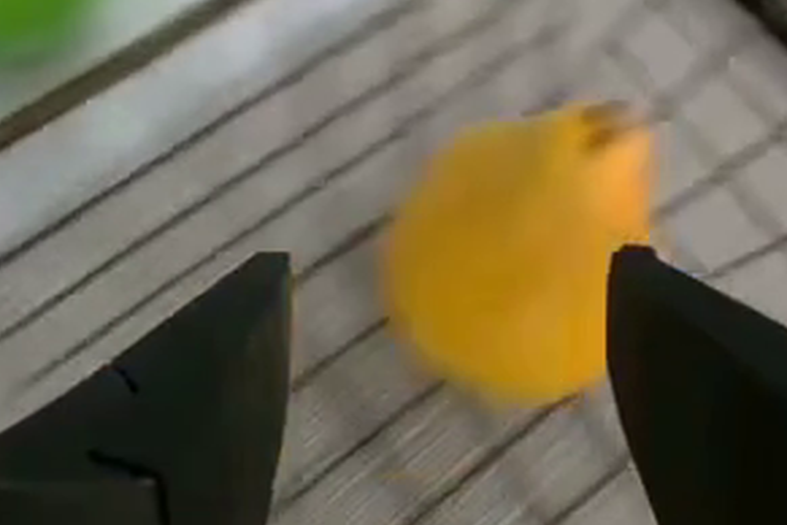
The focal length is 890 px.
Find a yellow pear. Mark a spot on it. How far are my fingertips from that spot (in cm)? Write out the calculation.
Where the fingertips would meet: at (469, 301), depth ≈ 10.9 cm
Yellow pear: at (515, 250), depth ≈ 21.6 cm
Forward = object depth − fingertip depth = 21.6 − 10.9 = 10.7 cm
Right of the fingertips ≈ 2.2 cm
Down from the fingertips ≈ 0.6 cm
Distance = √(forward² + right² + down²) = √(10.7² + 2.2² + 0.6²) = 10.9 cm
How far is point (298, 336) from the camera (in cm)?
26.6
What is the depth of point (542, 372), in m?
0.22
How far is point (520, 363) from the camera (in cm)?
22.0
